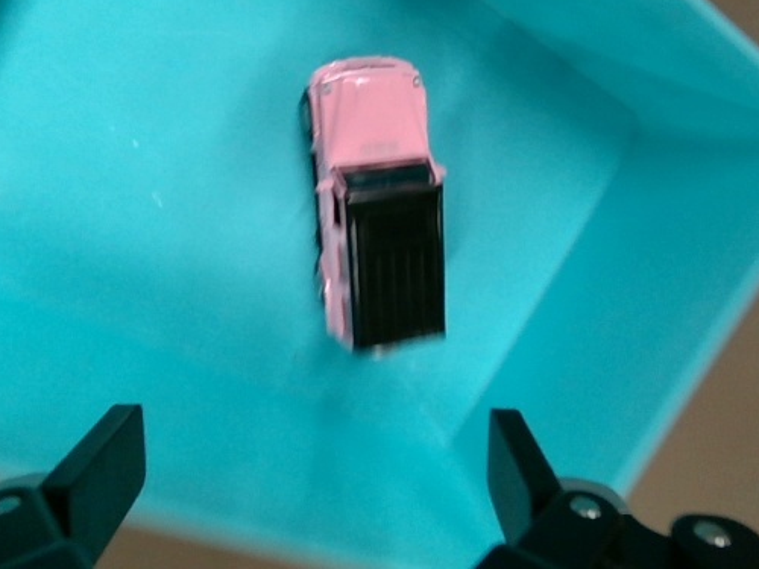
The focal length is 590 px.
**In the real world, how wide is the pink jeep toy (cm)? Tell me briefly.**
Around 5.4cm across.

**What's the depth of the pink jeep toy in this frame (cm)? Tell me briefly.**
Roughly 24.1cm.

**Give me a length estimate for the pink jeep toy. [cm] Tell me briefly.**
Around 12.2cm, longest side.

